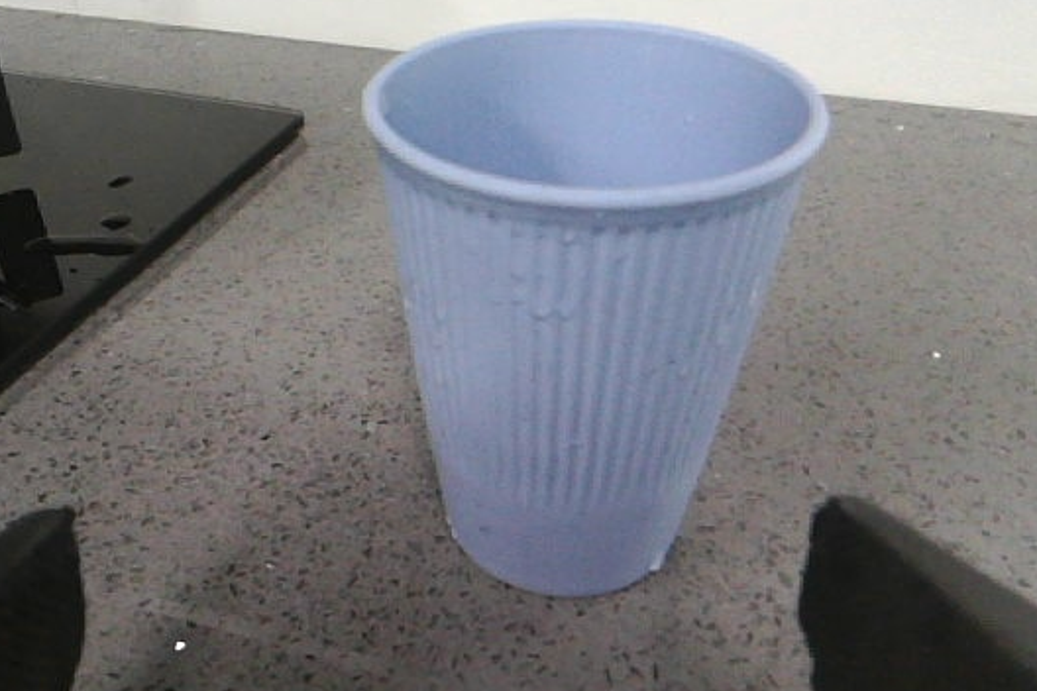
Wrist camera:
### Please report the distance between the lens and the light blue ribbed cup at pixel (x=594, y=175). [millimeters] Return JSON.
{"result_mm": 226}

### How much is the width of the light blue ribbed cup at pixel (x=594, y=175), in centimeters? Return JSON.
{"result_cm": 6.8}

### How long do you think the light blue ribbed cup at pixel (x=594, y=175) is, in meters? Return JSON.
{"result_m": 0.116}

